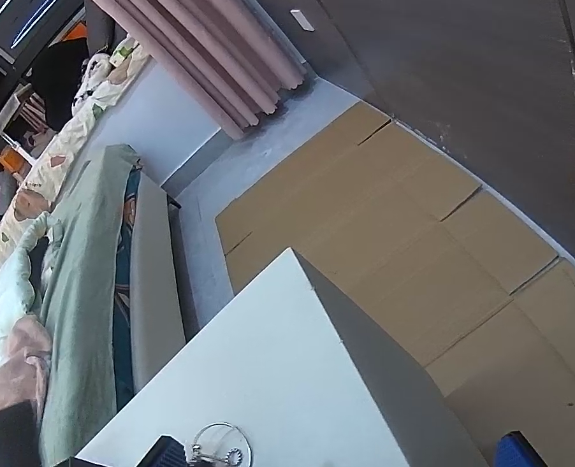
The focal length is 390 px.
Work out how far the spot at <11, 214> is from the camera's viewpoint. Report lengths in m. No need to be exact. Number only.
1.61

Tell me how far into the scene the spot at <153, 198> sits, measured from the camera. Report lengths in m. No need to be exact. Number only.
1.54

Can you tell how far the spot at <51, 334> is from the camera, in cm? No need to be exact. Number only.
72

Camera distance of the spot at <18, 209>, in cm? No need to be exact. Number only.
160

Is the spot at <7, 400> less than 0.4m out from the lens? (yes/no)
No.

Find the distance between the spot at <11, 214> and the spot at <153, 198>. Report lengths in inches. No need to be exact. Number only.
33

